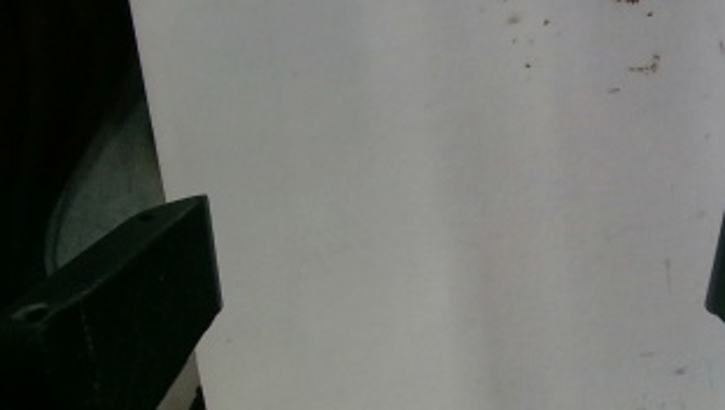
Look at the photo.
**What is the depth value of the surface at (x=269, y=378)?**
Approximately 26.6 cm.

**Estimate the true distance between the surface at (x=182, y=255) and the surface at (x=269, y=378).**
Around 19.8 cm, point to point.

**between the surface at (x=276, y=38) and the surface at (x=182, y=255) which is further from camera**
That would be the surface at (x=276, y=38).

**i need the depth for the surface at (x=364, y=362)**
Estimated at 25.6 cm.

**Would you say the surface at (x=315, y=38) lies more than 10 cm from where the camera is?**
Yep.

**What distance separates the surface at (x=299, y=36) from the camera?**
It's roughly 24.5 cm from the lens.

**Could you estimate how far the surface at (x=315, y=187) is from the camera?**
Maybe 25.1 cm.

